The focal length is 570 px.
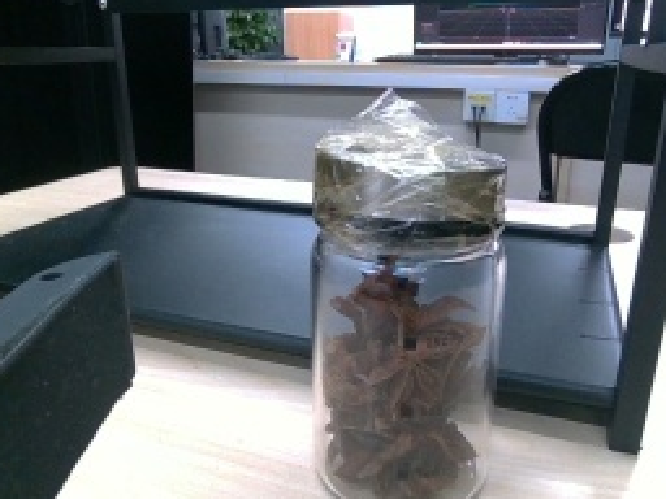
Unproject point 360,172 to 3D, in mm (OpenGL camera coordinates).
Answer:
(8, 23, -171)

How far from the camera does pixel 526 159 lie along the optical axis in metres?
1.785

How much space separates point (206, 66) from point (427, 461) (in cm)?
209.3

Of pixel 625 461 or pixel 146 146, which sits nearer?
pixel 625 461

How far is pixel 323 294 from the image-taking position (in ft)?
0.632

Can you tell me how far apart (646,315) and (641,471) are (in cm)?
6.9

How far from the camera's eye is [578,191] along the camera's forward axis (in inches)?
68.09

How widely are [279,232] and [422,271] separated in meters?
0.332

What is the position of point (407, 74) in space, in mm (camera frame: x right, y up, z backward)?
(245, 576, -1835)

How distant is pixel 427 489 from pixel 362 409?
0.038 m

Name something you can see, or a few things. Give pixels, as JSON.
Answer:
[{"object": "glass jar", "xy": [404, 352]}]

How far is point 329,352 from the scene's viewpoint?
19.7 cm

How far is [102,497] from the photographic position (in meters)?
0.220

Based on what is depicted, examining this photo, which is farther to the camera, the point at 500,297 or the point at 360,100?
the point at 360,100

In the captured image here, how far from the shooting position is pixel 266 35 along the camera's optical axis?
2.184 metres

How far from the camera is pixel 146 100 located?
4.776ft

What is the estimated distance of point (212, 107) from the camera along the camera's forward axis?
2.182 m

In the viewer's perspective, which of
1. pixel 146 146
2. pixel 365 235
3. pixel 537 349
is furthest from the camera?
pixel 146 146
